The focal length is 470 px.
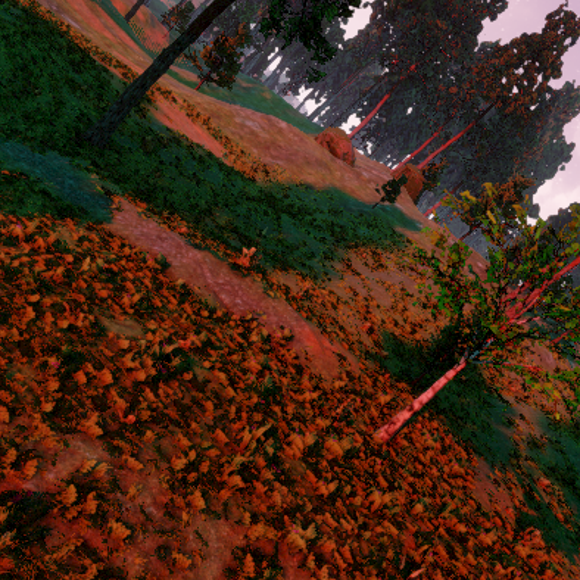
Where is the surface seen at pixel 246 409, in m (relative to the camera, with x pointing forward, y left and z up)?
(8.78, 0.79, -2.29)

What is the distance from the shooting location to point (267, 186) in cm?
3558

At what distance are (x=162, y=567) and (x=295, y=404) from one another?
5644 mm

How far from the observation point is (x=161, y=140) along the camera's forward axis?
2660 cm

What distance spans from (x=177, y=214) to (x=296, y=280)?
16.8 ft

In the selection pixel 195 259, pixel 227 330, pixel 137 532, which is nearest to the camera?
pixel 137 532

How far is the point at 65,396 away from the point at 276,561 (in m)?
3.87

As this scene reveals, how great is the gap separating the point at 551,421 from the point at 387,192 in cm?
2455

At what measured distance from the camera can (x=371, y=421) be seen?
42.3 ft

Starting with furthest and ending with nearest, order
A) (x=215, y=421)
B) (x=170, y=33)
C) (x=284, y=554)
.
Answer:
(x=170, y=33), (x=215, y=421), (x=284, y=554)

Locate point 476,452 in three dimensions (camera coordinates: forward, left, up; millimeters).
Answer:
(15722, -6741, -5877)

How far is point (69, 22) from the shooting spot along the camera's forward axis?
3538 cm

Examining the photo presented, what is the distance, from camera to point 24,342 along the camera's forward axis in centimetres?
769

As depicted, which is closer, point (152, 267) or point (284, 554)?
point (284, 554)

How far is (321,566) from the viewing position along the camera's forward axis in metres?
6.47

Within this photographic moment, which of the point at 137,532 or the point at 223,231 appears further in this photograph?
the point at 223,231

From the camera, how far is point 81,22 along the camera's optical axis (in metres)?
37.4

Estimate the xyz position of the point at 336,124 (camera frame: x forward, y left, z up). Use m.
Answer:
(81.86, -8.21, 26.69)

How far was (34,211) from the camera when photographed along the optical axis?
1394 cm

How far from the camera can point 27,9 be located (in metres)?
26.1

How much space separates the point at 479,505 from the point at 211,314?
914 centimetres

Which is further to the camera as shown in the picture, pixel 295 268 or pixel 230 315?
pixel 295 268

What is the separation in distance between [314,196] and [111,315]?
2994 cm
